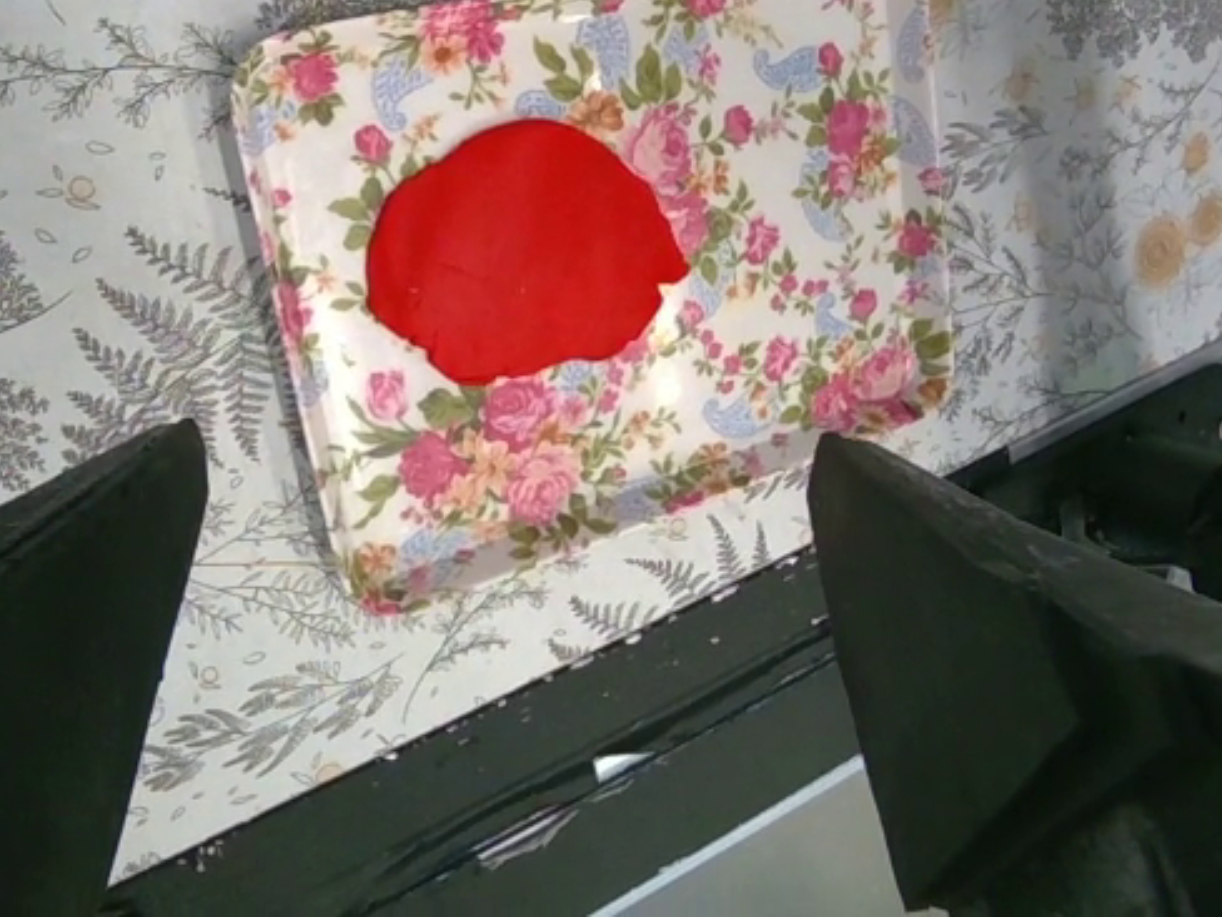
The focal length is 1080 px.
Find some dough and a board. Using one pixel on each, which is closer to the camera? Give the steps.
Dough: pixel (524, 249), depth ≈ 40.7 cm
Board: pixel (805, 139), depth ≈ 45.6 cm
Comparison: 40.7 < 45.6
Closer to the camera: dough
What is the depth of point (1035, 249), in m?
0.530
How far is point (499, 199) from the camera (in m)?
0.400
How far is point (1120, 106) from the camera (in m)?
0.539
